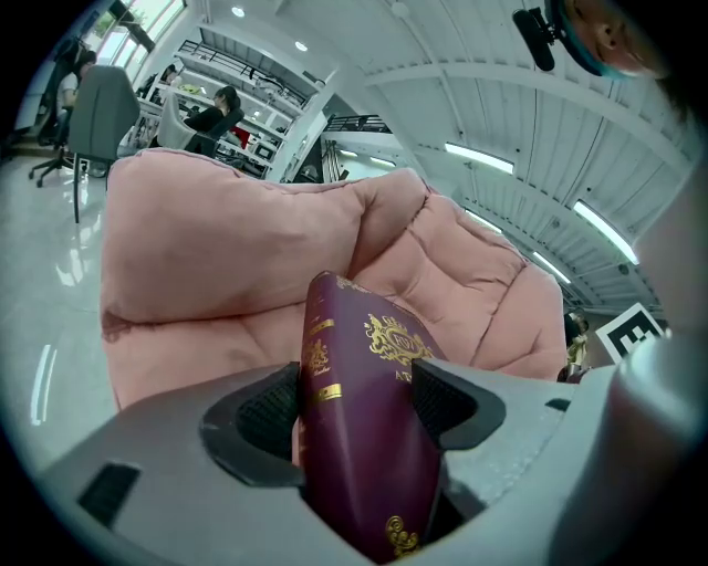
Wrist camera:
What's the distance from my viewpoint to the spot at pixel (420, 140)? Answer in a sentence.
Its depth is about 122.3 in.
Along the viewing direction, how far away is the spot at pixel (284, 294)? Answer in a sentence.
The depth is 8.8 in.
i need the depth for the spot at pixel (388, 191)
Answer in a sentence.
The depth is 15.3 in.
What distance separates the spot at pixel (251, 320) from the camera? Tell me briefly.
Close to 7.7 in.
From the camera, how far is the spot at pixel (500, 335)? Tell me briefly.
About 12.6 in.
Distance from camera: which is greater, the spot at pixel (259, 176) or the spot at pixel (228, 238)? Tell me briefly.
The spot at pixel (259, 176), I'd say.
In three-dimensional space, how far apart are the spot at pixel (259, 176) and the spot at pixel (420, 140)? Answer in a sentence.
I'd say 141.3 in.
